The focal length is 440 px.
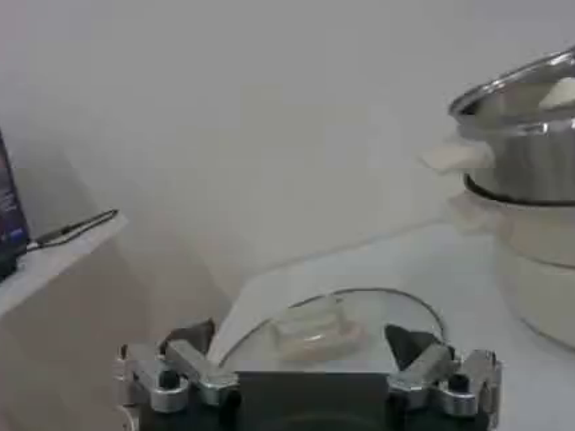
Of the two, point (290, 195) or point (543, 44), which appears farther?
point (290, 195)

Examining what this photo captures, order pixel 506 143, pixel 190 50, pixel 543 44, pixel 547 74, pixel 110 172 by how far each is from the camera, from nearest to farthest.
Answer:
pixel 506 143 < pixel 547 74 < pixel 543 44 < pixel 190 50 < pixel 110 172

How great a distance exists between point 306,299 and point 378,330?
15.6cm

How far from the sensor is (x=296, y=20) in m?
0.696

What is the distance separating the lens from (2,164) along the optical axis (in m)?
0.734

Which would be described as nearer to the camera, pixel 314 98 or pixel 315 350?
pixel 315 350

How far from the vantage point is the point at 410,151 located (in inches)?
28.73

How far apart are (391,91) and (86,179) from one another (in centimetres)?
59.9

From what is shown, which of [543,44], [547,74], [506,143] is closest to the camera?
[506,143]

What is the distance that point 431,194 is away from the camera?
74.5 centimetres

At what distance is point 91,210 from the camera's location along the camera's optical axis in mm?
882

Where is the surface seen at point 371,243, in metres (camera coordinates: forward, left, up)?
(0.778, -0.148, -0.050)

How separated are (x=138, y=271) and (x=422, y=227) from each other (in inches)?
22.58

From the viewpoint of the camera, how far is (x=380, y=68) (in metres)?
0.696

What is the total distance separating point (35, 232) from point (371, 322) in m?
0.745

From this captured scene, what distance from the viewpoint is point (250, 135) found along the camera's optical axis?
772 millimetres

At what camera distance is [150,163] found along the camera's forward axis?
2.709ft

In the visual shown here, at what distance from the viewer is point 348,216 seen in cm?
78.7

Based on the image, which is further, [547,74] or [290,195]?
[290,195]

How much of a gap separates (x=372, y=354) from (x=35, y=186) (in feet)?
2.490

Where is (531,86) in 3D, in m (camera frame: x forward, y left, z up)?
(0.493, -0.271, 0.143)

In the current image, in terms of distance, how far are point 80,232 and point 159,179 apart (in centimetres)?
19.5

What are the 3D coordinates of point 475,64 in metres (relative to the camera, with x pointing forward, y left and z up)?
(0.667, -0.283, 0.226)
